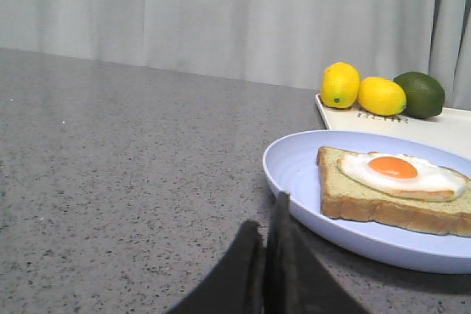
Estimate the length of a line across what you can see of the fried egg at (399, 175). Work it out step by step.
Real size ≈ 10.3 cm
Endpoints: (338, 164), (465, 187)
Size in the image = √((465 − 338)² + (187 − 164)²) = 129 px
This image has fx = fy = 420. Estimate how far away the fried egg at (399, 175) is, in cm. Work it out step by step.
Distance = focal length × real size ÷ size in the image = 420 × 10.3 ÷ 129 = 33.5 cm
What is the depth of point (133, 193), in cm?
33.0
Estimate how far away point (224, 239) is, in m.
0.286
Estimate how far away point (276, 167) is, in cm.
36.6
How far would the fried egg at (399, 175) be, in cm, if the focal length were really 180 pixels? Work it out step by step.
Distance = focal length × real size ÷ size in the image = 180 × 10.3 ÷ 129 = 14.4 cm
